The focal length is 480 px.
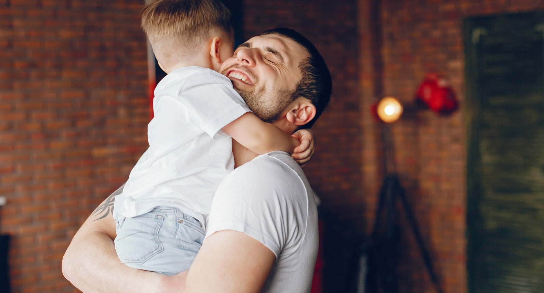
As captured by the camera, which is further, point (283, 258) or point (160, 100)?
point (160, 100)

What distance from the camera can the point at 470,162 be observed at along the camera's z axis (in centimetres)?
422

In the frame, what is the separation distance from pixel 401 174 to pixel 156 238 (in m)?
3.86

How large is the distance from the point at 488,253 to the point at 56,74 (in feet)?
12.2

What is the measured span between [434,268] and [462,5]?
2.40m

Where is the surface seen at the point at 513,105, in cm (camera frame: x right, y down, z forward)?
(199, -33, 397)

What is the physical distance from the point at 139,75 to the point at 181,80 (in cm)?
243

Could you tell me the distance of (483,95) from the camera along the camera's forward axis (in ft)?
13.5

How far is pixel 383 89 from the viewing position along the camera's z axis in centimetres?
482

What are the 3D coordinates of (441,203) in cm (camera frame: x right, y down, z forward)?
(156, 52, 443)

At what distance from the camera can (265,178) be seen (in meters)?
1.01

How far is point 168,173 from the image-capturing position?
1195mm

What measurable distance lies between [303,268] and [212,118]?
0.41 metres

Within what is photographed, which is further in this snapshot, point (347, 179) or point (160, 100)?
point (347, 179)

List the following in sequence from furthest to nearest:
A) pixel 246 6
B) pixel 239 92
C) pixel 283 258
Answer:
pixel 246 6 → pixel 239 92 → pixel 283 258

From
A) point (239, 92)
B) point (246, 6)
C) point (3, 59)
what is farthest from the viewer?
point (246, 6)

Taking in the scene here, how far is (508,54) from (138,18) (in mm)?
2964

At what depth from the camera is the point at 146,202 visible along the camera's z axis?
1.21 m

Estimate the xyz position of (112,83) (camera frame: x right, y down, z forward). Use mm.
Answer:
(-1144, -454, 3469)

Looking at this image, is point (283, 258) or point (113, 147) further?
point (113, 147)

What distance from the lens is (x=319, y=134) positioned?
14.8 feet

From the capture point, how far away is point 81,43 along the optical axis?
3.33 meters

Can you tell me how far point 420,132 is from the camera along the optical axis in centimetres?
456
